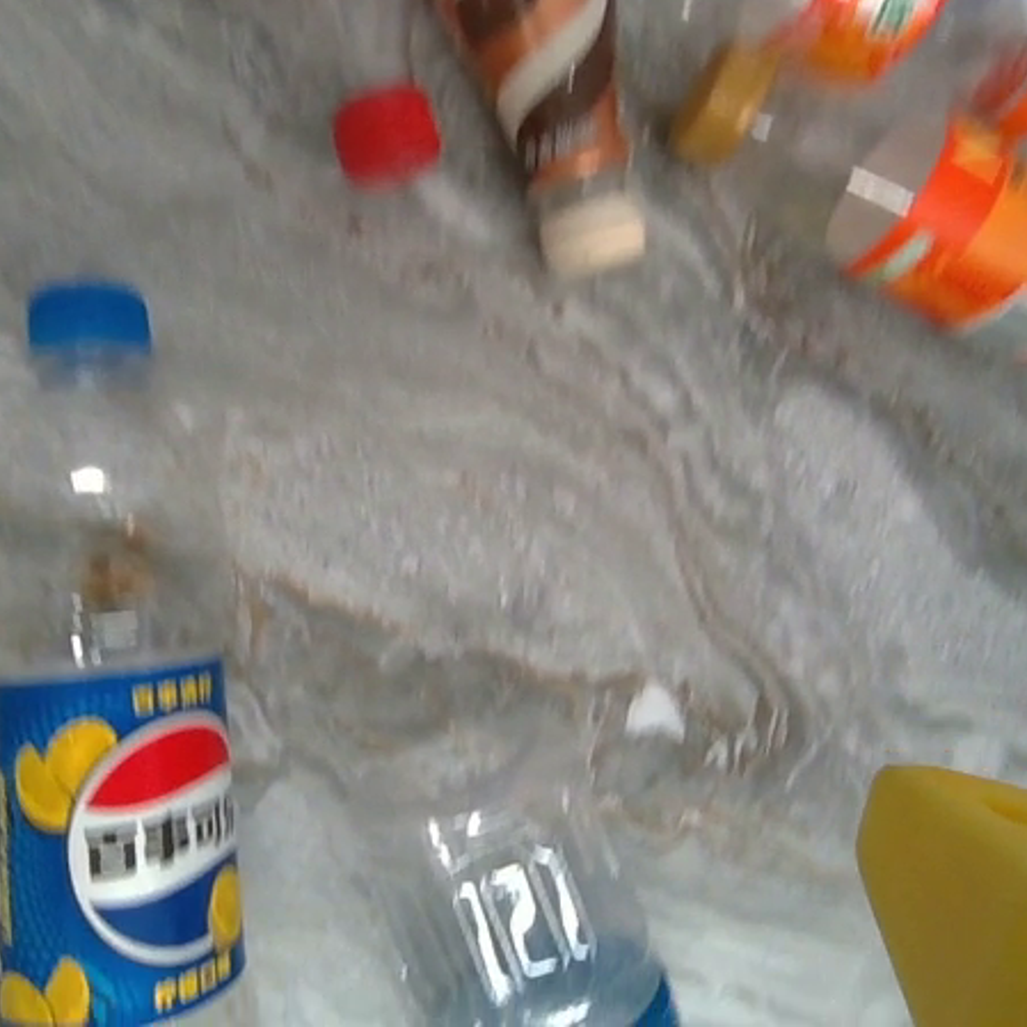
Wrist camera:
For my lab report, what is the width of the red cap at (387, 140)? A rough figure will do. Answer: 3 cm
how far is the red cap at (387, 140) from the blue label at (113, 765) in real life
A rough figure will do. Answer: 18 cm
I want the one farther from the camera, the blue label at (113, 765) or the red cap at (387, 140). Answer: the red cap
